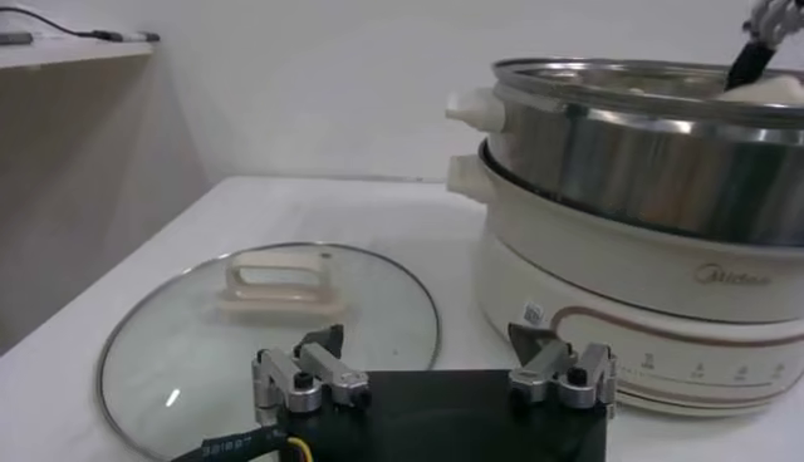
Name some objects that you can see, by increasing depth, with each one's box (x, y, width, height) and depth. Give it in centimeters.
- stainless steel steamer pot: [484, 59, 320, 187]; 22.5 cm
- white electric cooker: [447, 59, 357, 357]; 23.7 cm
- glass pot lid: [95, 244, 345, 217]; 32.8 cm
- white wall shelf: [0, 39, 153, 30]; 45.5 cm

